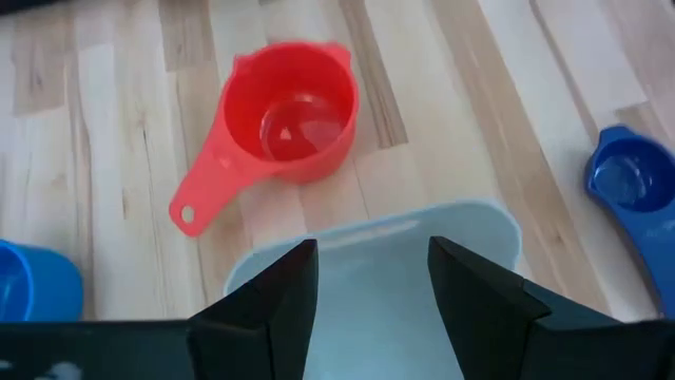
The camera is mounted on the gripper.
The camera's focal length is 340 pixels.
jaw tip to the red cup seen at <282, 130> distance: 17 cm
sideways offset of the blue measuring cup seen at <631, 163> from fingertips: 19 cm to the right
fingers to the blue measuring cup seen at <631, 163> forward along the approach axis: 13 cm
